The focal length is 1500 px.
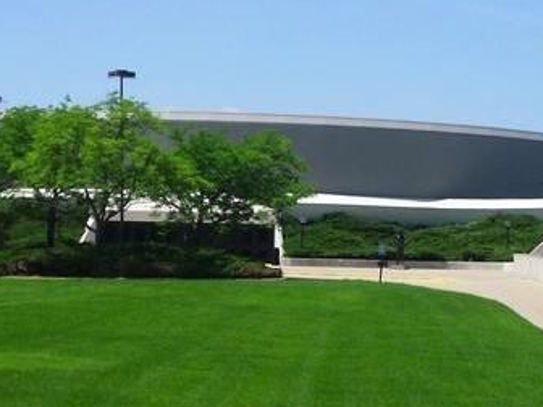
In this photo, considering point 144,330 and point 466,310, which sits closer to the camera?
point 144,330

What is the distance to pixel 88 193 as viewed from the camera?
5659cm

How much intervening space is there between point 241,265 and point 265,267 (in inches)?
64.9

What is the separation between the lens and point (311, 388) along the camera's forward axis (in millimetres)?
15737

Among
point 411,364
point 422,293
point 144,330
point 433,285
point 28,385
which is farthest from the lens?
point 433,285

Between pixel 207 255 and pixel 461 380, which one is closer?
pixel 461 380

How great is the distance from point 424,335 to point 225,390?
10011 millimetres

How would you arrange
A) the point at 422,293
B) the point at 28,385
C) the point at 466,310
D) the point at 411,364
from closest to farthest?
the point at 28,385 → the point at 411,364 → the point at 466,310 → the point at 422,293

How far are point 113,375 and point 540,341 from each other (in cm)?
1068

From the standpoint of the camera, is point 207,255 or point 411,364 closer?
point 411,364

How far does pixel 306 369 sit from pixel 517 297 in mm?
24356

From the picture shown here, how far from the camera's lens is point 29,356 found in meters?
18.0

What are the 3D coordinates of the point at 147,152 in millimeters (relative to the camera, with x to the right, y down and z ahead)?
(-4469, -1860, 55561)

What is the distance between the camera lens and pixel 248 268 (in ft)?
160

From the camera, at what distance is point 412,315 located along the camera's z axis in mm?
30267

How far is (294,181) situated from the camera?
65375mm

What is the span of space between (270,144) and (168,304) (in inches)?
1412

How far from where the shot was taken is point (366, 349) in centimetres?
2115

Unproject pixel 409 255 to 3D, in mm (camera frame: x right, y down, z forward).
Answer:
(6864, 2622, 74479)

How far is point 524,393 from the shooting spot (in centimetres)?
1611

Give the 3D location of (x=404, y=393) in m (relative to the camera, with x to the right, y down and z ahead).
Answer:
(1.39, 1.99, 15.64)

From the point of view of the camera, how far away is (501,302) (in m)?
38.4

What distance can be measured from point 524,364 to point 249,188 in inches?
1692
